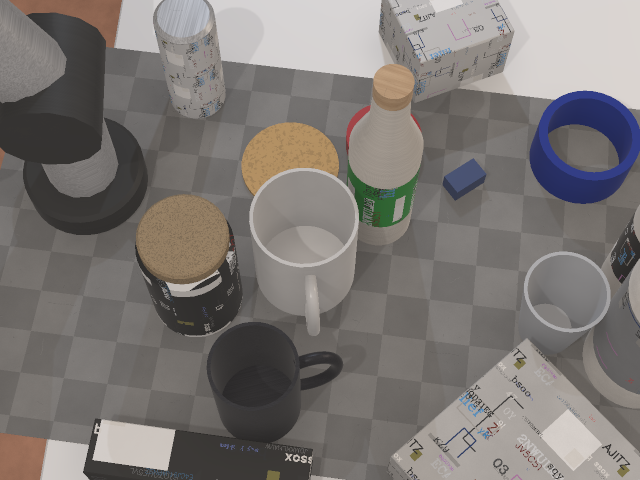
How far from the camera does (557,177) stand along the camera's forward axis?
1000mm

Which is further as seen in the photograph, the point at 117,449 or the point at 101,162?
the point at 101,162

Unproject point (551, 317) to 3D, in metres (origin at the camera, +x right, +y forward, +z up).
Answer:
(0.203, 0.977, -0.068)

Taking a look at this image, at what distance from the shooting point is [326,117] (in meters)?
1.062

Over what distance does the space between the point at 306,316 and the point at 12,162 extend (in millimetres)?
322

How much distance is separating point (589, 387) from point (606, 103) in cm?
26.0

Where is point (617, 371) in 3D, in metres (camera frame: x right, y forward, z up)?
(0.240, 0.897, -0.106)

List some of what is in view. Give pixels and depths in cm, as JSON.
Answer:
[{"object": "can", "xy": [190, 56], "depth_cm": 95.9}, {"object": "mug", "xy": [262, 378], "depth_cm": 95.3}]

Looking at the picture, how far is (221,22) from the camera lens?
110.6 cm

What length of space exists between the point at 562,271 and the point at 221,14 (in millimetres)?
431

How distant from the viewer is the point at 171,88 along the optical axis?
102.2 centimetres

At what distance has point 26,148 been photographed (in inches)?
34.44

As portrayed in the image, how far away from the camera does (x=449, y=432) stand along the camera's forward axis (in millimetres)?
879

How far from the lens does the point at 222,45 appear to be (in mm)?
1095

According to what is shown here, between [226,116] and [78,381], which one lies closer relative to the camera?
[78,381]

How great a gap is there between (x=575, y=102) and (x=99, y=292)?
1.527ft

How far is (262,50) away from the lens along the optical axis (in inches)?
43.01

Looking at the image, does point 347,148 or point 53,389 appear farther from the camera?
point 347,148
